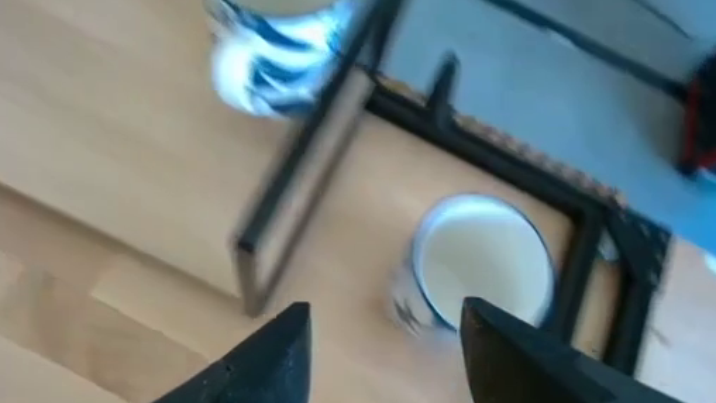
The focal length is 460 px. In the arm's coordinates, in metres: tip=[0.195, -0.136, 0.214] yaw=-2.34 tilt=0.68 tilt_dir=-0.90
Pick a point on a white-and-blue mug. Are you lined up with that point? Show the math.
White-and-blue mug: pixel (276, 47)
Going straight down, the gripper lands at: (324, 371)
Offset right in the image ≈ -0.039 m
Offset up in the image ≈ 0.183 m
Image right, in the arm's axes = (cos(yaw), sin(yaw)) = (cos(-2.34), sin(-2.34)) = (-0.696, -0.718)
Image up, in the arm's axes = (-sin(yaw), cos(yaw)) = (0.718, -0.696)
Move = offset right × image right + offset up × image up = -0.039 × (-0.696, -0.718) + 0.183 × (0.718, -0.696) = (0.159, -0.099) m
Goal = tip + move = (0.195, -0.136) + (0.159, -0.099) = (0.354, -0.235) m
Length of the move = √(0.159² + (-0.099)²) = 0.187 m
Lined up (within 0.02 m)? 0.187 ≥ 0.02, so no
